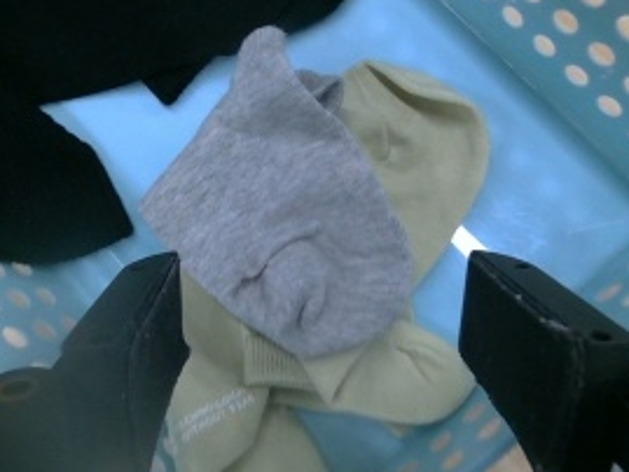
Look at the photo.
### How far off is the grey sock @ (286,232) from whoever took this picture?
18.4 cm

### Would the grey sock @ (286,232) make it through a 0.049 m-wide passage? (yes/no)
No

